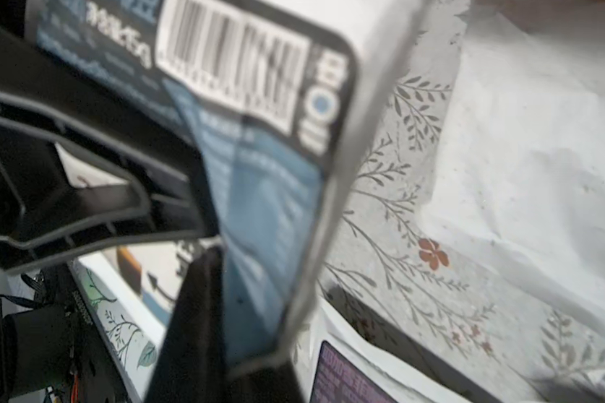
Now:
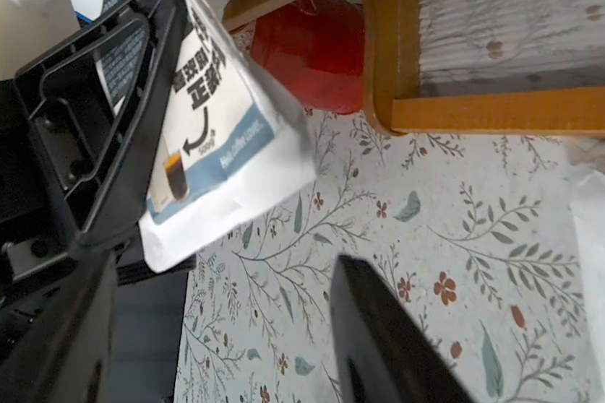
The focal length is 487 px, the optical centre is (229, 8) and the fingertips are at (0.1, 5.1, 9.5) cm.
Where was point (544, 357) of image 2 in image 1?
[383, 162]
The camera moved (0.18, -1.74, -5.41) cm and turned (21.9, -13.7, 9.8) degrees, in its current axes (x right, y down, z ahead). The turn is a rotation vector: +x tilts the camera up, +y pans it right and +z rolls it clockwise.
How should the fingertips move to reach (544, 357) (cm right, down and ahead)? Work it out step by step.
In image 1: (383, 162)
Lens distortion: small
Without the rotation = (383, 162) rotated by (-21.9, 13.7, -9.8) degrees = (639, 396)
Parallax in x = 639 − 544 = 95 px
Pixels from centre = 639 − 229 = 410 px
Depth = (focal length × move right − pixels from centre × move ahead) ÷ parallax = (487 × 0.18 − 410 × (-5.41)) ÷ 95 = (87.66 − (-2218.1)) ÷ 95 = 2305.76 ÷ 95 = 24.3 cm
Right of the camera ≈ 15.8 cm
Down from the camera ≈ 16.3 cm
From the fingertips = (right, down, depth) − fingertips = (15.8, 16.3, 24.3) − (0.1, 5.1, 9.5) = (15.7, 11.2, 14.8) cm
Between the fingers? no
